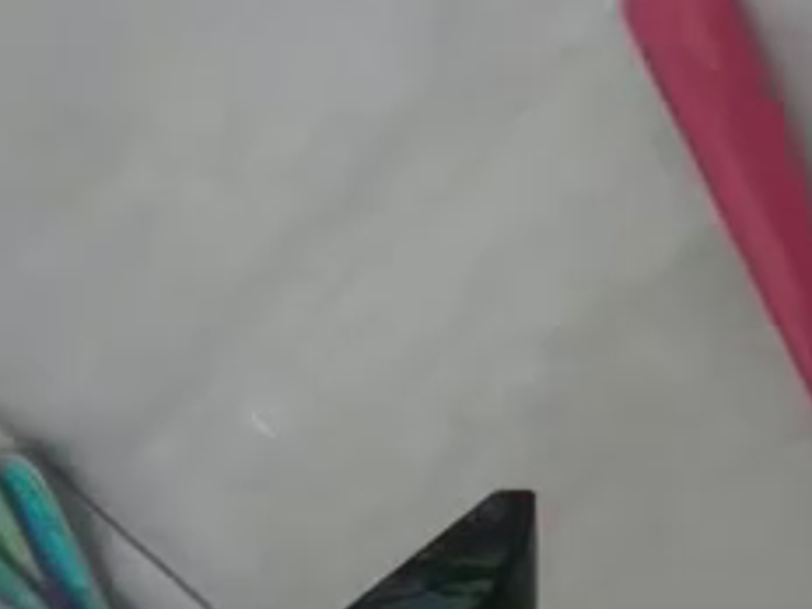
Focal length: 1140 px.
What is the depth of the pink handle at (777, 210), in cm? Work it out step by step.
Real size ~ 1.5 cm
Edge pixels: (729, 233), (811, 195)
Size in the image = sqrt((811 - 729)**2 + (233 - 195)**2) = 90 px
Distance = focal length * real size / size in the image = 1140 * 1.5 / 90 = 19.0 cm
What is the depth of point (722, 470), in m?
0.219
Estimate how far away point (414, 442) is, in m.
0.237
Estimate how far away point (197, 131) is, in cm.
22.6
